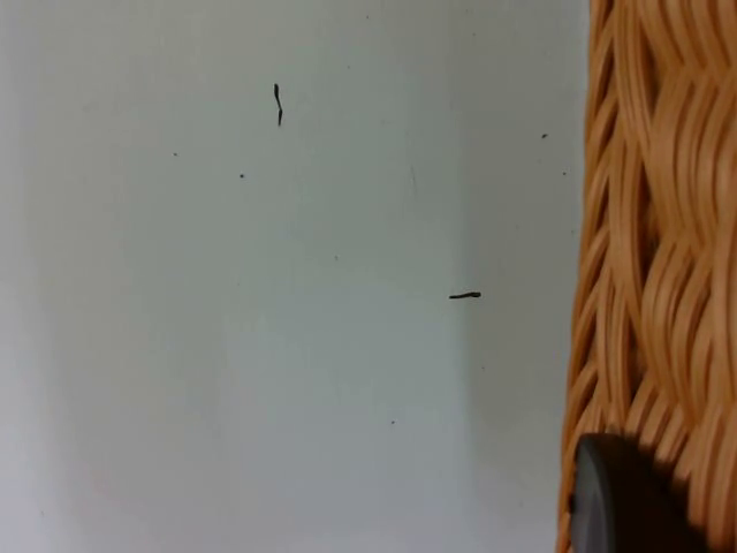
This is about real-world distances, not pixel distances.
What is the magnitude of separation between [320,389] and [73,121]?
120 mm

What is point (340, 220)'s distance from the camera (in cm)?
25.2

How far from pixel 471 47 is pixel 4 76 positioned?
0.16 metres

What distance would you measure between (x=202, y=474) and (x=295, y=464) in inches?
1.31

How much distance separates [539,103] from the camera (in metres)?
0.28

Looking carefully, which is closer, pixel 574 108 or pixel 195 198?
pixel 195 198

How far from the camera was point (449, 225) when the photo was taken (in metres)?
0.27

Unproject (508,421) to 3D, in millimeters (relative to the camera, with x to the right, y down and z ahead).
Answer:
(56, 55, 294)

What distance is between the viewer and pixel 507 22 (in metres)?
0.27

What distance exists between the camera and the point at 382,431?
0.882 ft

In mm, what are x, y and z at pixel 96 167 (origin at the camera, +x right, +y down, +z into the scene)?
(-84, -37, 217)

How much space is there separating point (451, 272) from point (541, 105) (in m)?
0.08

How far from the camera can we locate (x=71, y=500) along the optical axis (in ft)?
0.74

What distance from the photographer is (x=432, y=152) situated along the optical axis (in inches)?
10.35

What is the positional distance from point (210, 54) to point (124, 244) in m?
0.07

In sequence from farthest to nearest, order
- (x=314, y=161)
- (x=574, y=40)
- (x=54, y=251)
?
1. (x=574, y=40)
2. (x=314, y=161)
3. (x=54, y=251)

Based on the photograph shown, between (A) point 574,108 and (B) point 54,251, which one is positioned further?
(A) point 574,108

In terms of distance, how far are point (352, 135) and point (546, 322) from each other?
11.4 cm

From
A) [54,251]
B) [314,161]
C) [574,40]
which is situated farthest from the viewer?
[574,40]

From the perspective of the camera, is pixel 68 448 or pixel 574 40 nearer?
pixel 68 448

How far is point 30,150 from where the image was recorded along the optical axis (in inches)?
8.25

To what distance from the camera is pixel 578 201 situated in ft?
0.97

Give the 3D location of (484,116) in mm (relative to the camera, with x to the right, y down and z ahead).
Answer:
(42, -66, 270)
